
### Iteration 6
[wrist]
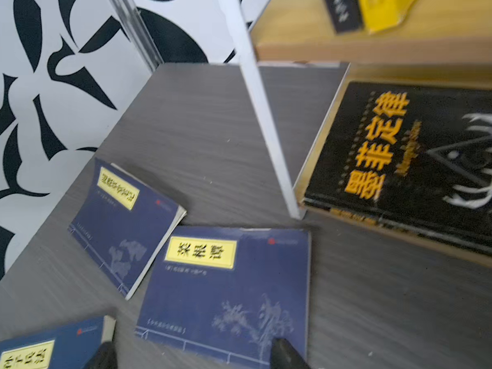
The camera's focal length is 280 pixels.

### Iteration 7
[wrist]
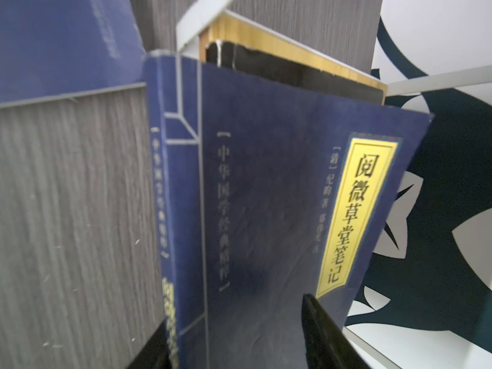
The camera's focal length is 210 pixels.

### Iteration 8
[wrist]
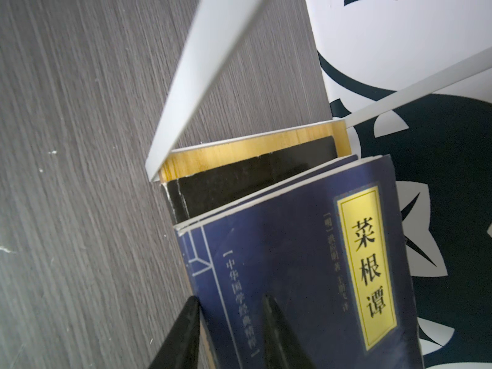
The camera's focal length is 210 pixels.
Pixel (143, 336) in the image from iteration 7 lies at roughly 14.4 cm from the camera.
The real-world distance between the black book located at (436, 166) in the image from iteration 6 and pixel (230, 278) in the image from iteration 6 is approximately 21.1 cm.
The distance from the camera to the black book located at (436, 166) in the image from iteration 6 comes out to 27.1 cm.
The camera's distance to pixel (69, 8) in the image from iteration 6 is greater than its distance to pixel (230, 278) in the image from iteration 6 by 17.2 cm.
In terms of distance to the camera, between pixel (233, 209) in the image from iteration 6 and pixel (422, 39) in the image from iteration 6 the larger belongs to pixel (233, 209) in the image from iteration 6.
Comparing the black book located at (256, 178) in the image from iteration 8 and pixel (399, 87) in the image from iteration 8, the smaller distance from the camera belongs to the black book located at (256, 178) in the image from iteration 8.
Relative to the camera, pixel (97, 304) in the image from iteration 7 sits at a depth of 12.3 cm.
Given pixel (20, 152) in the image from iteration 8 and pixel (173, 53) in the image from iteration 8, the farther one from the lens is pixel (173, 53) in the image from iteration 8.
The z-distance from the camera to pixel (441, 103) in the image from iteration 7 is 23.4 cm.
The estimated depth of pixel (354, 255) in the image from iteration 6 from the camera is 29.8 cm.
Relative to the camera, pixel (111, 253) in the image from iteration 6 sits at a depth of 35.9 cm.
